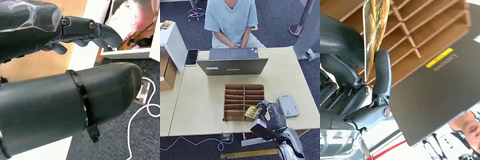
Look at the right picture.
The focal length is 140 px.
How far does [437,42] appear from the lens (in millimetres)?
262

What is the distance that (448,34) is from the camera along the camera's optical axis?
0.856 feet

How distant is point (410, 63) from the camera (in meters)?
0.265

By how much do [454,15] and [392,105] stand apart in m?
0.223

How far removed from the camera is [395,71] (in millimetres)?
267

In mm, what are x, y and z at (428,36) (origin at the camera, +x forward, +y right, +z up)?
(245, 45, 71)

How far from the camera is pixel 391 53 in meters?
0.246

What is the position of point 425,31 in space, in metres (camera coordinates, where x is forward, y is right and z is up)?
(0.248, 0.040, 0.080)

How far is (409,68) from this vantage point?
0.862 ft

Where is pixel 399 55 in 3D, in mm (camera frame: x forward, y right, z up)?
(243, -2, 41)

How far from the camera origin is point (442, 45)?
0.260 metres

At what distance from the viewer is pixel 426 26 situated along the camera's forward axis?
0.249 metres

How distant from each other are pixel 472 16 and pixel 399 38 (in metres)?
0.250

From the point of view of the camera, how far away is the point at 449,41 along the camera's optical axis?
259mm
